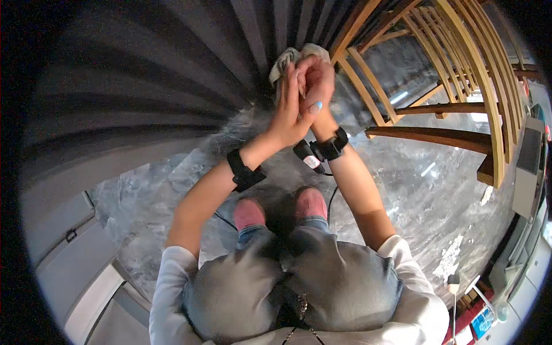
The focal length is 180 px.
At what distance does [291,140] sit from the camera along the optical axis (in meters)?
0.29

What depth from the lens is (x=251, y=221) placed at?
1.661 ft

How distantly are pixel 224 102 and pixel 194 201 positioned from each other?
13.01 inches

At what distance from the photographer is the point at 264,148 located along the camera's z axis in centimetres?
29.9

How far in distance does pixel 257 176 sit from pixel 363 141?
35.7cm

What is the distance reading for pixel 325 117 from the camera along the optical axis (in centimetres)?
27.3

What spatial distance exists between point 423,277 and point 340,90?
1.627 ft

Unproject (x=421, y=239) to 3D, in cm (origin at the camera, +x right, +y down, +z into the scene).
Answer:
(63.3, 28.1, 64.6)

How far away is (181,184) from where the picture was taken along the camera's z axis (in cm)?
52.3

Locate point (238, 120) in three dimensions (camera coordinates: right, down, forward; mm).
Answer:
(-149, -177, 479)

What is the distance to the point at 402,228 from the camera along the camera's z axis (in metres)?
0.61

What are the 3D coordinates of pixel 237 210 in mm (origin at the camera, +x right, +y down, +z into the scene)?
(-158, 90, 521)

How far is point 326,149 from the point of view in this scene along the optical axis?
30.2 cm

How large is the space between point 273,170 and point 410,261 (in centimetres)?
41.9

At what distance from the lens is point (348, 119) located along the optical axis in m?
0.49

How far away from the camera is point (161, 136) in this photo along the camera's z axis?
0.47 metres
